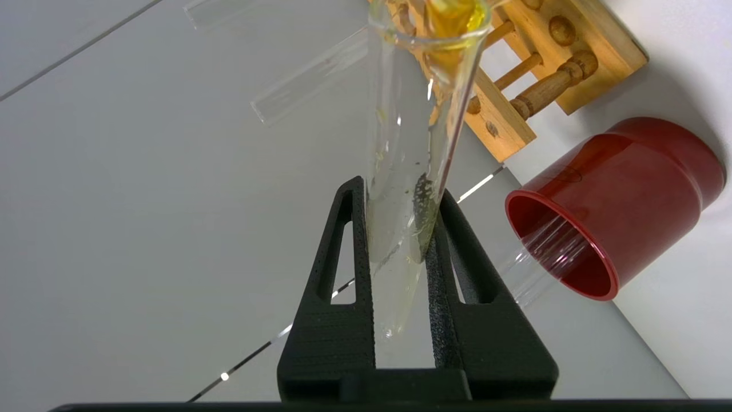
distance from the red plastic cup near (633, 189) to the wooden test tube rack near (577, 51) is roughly 9 centimeters
